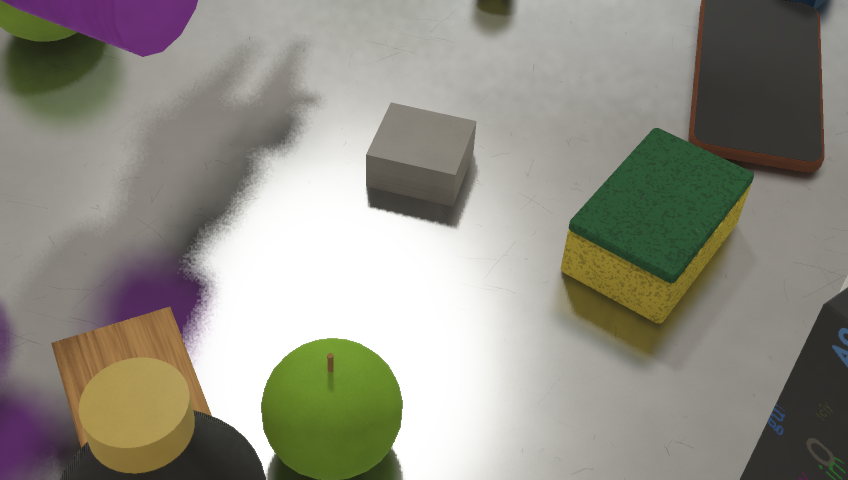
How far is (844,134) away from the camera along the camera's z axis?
661 mm

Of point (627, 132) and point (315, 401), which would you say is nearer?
point (315, 401)

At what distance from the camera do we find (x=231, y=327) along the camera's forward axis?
54.6cm

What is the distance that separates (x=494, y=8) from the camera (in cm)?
73.2

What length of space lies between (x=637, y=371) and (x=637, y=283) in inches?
1.69

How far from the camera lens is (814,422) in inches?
14.44

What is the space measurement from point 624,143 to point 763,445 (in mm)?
284

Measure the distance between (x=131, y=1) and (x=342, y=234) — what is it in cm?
16.6

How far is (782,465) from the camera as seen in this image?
1.282ft

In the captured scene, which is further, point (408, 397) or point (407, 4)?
point (407, 4)

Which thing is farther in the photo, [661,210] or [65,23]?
[661,210]

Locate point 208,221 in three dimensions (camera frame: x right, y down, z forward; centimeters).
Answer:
(-11.4, -1.0, 59.3)

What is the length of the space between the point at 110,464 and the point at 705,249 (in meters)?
0.34

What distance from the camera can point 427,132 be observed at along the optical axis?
612 mm

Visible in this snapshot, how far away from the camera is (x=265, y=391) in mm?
473

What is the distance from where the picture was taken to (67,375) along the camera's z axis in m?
0.48

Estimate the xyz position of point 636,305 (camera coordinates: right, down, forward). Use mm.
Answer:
(106, 33, 557)
